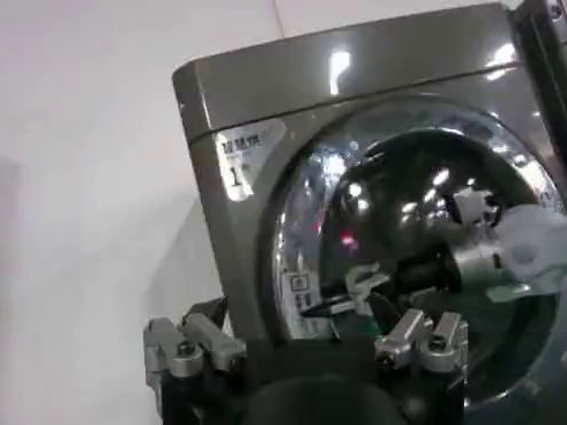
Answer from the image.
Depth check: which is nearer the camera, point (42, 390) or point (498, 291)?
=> point (498, 291)
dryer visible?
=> yes
